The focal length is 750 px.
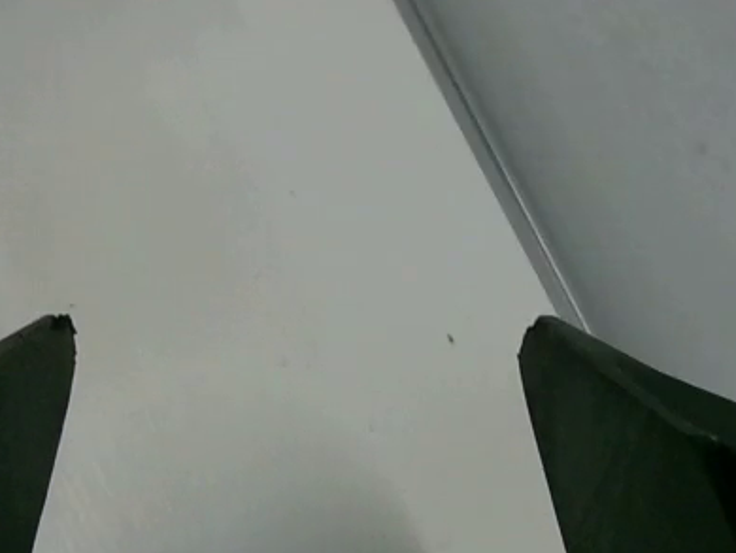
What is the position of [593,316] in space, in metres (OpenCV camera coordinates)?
(0.209, 0.036, 0.715)

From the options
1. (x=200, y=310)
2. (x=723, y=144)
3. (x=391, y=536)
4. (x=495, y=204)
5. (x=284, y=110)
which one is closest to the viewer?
(x=200, y=310)

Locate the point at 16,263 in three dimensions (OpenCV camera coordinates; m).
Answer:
(-0.197, -0.007, 0.401)

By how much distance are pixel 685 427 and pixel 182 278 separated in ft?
1.300

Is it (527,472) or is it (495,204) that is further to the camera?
(495,204)

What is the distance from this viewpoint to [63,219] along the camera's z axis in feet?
1.390

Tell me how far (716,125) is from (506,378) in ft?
0.829

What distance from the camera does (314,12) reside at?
59.0cm

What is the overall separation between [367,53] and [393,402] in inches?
11.32

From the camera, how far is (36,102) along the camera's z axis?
1.421 feet

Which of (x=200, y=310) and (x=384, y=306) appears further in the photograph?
(x=384, y=306)

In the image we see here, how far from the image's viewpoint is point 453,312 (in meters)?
0.584

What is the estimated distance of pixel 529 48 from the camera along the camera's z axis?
2.157ft

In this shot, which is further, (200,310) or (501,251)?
(501,251)

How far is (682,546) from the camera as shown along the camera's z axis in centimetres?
9.3

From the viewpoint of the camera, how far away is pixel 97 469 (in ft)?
1.306

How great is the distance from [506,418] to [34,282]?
1.175 feet

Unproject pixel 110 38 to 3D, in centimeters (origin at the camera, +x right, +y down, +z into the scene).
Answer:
(-17.2, -15.9, 47.5)

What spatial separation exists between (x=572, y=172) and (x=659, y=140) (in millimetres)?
83

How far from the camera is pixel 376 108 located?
0.599 metres

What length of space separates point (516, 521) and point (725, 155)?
32.1 cm

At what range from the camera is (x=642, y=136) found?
623 mm

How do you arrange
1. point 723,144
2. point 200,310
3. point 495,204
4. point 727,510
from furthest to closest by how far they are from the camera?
point 495,204 > point 723,144 > point 200,310 > point 727,510
